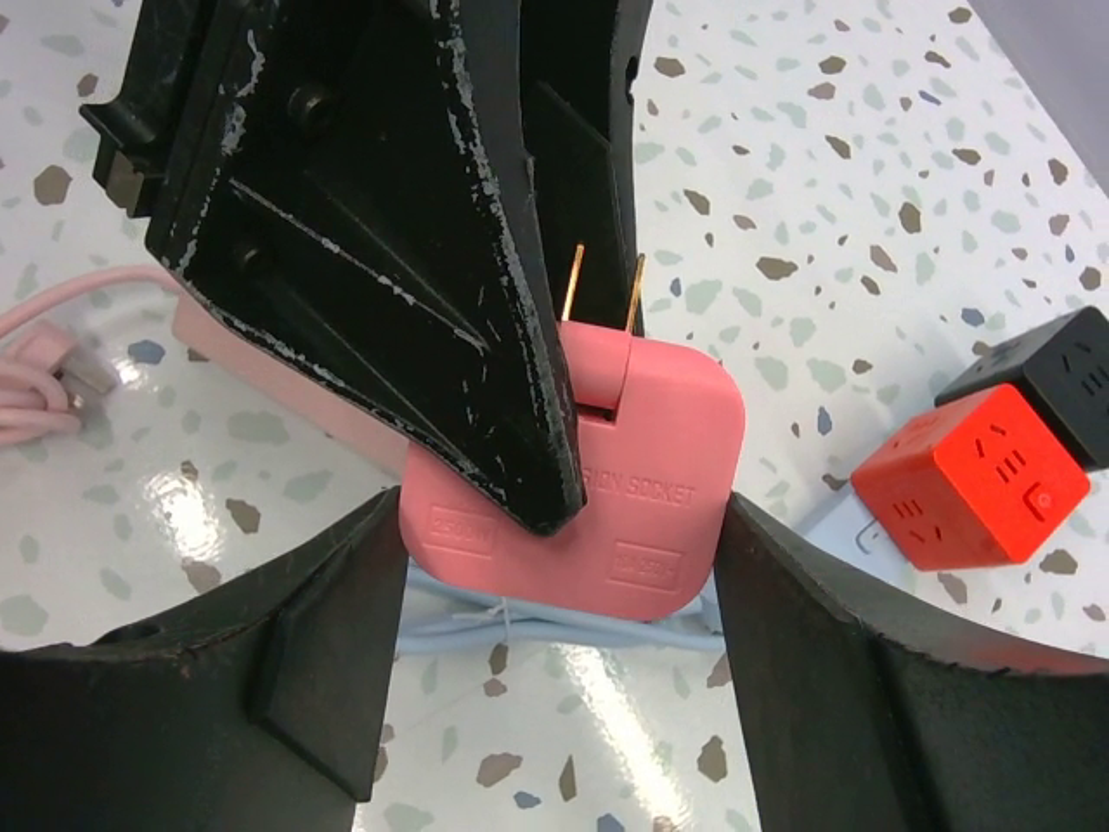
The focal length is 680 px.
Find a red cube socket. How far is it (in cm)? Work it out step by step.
Location: (972, 484)
Opposite edges: (900, 547), (1046, 427)
Size in the image = √((1046 - 900)² + (547 - 427)²) = 189 px
Actual size ≈ 8.1 cm
Distance from the camera = focal length · actual size / size in the image = 680 · 8.1 / 189 = 29.1 cm
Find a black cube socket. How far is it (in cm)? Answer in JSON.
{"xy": [1057, 363], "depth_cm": 30.4}
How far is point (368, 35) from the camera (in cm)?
9.9
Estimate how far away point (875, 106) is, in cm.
43.3
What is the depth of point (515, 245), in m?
0.104
